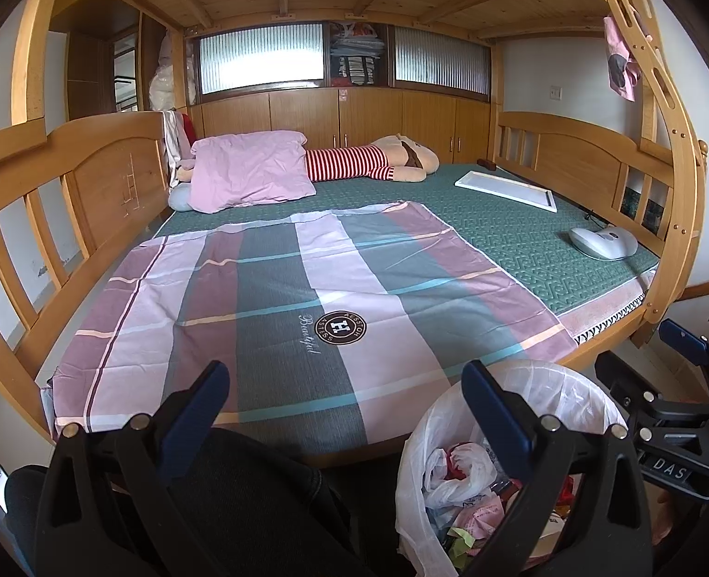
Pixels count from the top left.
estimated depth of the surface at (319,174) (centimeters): 117.6
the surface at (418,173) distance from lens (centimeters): 121.0
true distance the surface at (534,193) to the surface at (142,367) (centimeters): 162.9
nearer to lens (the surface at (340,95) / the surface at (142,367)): surface at (142,367)
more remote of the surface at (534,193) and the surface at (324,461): surface at (534,193)
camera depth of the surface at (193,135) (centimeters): 114.8
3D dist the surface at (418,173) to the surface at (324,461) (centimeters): 121.6
